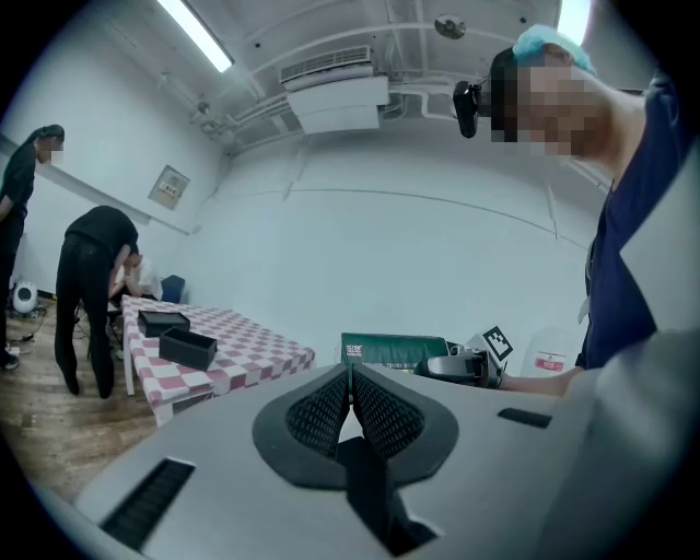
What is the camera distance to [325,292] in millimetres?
1244

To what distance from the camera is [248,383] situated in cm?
59.3

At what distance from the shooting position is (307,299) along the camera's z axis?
1.27m

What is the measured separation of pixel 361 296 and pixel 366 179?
41.53 inches

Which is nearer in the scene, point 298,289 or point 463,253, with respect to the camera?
point 463,253

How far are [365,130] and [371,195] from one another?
40.83 inches

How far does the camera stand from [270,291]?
138.0cm

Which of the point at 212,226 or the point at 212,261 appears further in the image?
the point at 212,226

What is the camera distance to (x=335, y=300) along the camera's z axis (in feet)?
3.97

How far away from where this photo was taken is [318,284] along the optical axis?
4.164ft

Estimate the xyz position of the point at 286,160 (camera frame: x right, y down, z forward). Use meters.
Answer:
(-0.801, -1.526, 1.752)

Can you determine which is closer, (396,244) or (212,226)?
(396,244)

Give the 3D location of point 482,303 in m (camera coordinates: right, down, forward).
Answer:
(0.915, 0.161, 0.942)

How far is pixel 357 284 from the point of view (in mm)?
1192

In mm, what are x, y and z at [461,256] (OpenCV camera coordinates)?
(796, -168, 1037)

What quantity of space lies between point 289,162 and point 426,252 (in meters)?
1.90

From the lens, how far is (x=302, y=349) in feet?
3.64

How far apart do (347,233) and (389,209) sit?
39.7 cm

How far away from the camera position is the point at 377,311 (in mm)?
1121

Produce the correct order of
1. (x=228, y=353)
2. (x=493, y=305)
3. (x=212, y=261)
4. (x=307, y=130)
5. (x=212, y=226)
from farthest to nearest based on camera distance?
(x=212, y=226) > (x=212, y=261) > (x=307, y=130) > (x=493, y=305) > (x=228, y=353)

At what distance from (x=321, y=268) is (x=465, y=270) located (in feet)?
3.52

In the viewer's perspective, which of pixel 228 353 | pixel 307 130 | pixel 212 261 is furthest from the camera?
pixel 212 261

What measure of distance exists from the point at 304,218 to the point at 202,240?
1.79 meters
